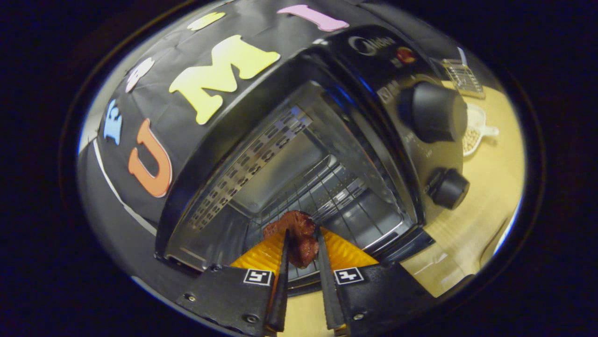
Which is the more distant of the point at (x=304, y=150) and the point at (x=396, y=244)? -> point at (x=304, y=150)
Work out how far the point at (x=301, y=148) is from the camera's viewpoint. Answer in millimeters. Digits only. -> 306
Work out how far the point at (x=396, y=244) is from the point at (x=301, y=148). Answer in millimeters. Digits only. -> 259
